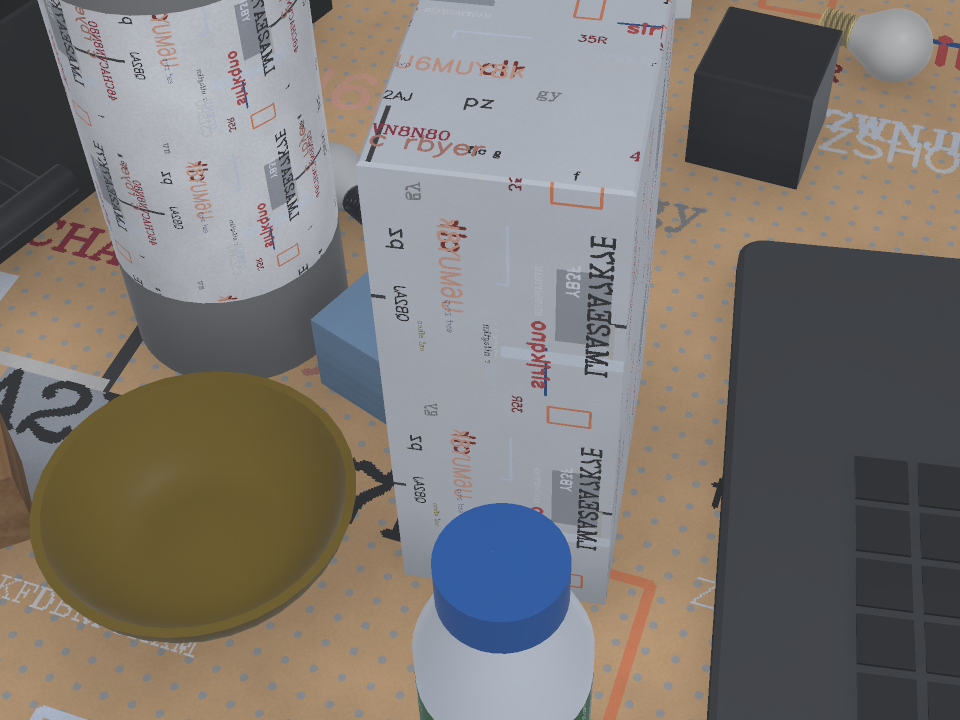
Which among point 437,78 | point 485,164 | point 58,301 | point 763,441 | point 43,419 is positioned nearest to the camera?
point 485,164

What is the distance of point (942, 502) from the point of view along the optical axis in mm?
430

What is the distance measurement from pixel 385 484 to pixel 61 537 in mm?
101

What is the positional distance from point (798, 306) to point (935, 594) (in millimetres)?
118

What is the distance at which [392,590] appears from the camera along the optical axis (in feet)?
1.41

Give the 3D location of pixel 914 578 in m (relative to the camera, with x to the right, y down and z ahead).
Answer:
(0.127, 0.064, 0.414)

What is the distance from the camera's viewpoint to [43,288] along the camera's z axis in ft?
1.70

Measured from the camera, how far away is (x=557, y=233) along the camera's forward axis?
0.31m

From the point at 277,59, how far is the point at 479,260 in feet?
0.38

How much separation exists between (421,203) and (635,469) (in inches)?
6.76

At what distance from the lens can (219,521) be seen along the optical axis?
0.44 meters

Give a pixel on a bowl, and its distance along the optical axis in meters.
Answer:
(193, 506), 0.447 meters

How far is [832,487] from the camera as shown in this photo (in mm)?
436

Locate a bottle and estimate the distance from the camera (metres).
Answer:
(503,623), 0.293 metres

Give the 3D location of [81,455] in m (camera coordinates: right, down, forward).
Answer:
(-0.122, 0.029, 0.436)

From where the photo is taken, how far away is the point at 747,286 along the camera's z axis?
1.618ft

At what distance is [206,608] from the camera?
16.65 inches

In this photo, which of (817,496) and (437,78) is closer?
(437,78)

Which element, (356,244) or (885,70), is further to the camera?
(885,70)
